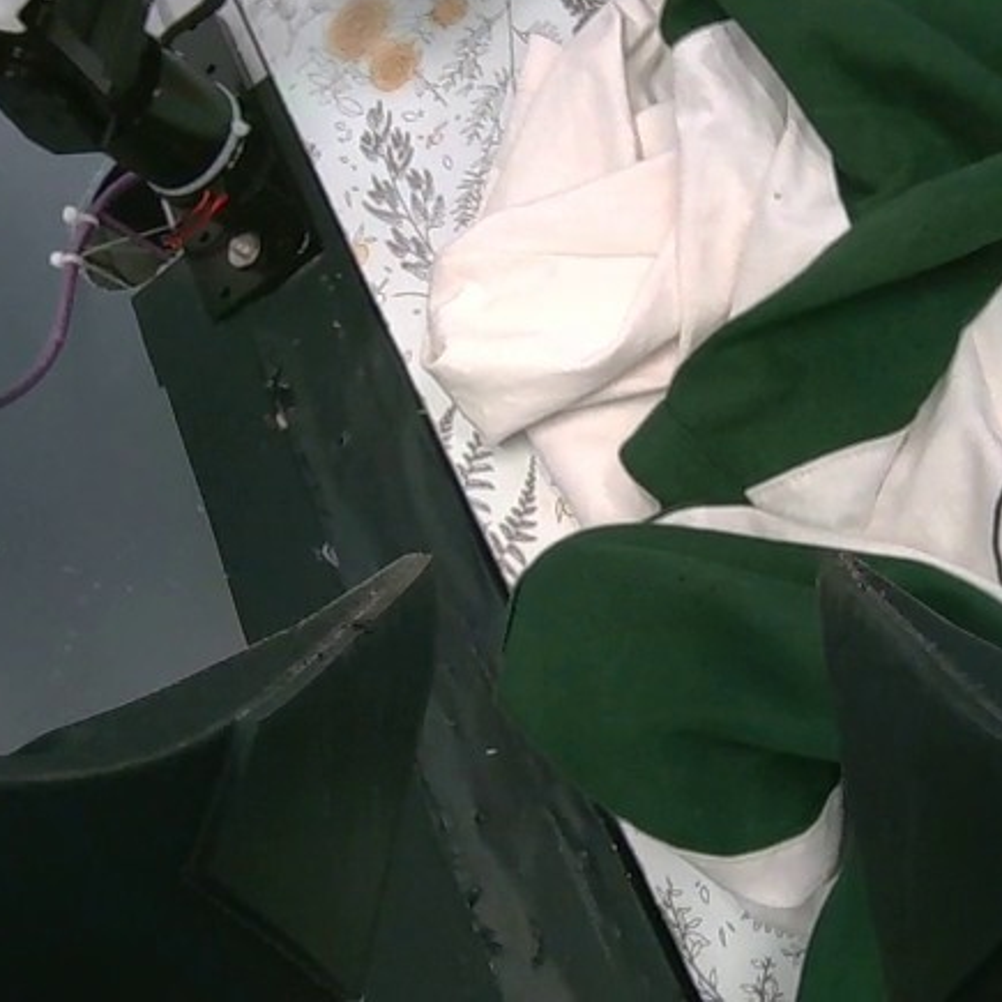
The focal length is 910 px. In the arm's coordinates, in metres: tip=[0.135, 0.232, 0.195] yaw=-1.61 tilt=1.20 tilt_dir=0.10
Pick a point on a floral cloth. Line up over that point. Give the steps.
Floral cloth: at (392, 40)
Going straight down, the gripper lands at: (750, 631)
Gap right in the image ≈ -0.196 m
Gap up in the image ≈ 0.318 m
Image right, in the arm's axes = (cos(yaw), sin(yaw)) = (cos(-1.61), sin(-1.61)) = (-0.039, -0.999)
Image up, in the arm's axes = (-sin(yaw), cos(yaw)) = (0.999, -0.039)
Move = gap right × image right + gap up × image up = -0.196 × (-0.039, -0.999) + 0.318 × (0.999, -0.039) = (0.325, 0.183) m
Goal = tip + move = (0.135, 0.232) + (0.325, 0.183) = (0.460, 0.415) m
Distance to move = √(0.325² + 0.183²) = 0.373 m
Lined up before the move (within 0.02 m)? 0.373 ≥ 0.02, so no
